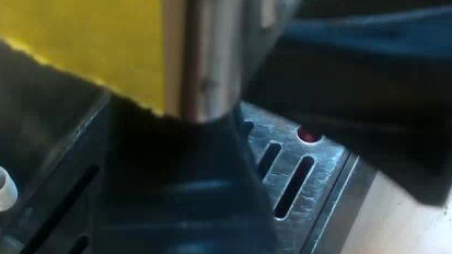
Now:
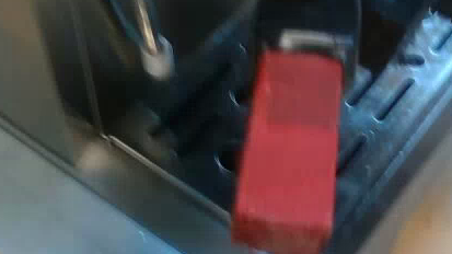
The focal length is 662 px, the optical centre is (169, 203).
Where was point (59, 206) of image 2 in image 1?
out of view
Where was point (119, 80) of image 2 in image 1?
out of view
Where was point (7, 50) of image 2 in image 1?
out of view
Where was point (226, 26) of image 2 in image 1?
[84, 118]
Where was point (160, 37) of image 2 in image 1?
out of view
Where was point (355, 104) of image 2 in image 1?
hidden
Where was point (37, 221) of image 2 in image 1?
out of view
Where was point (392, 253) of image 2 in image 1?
out of view
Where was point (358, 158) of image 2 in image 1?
out of view
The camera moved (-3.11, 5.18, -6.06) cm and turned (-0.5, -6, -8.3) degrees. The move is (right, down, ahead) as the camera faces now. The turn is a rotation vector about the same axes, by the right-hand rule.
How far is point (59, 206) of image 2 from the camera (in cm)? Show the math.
In image 1: out of view, so can't triangulate
Depth ≈ 30.3 cm
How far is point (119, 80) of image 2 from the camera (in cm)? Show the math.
In image 1: out of view, so can't triangulate
Depth ≈ 31.0 cm
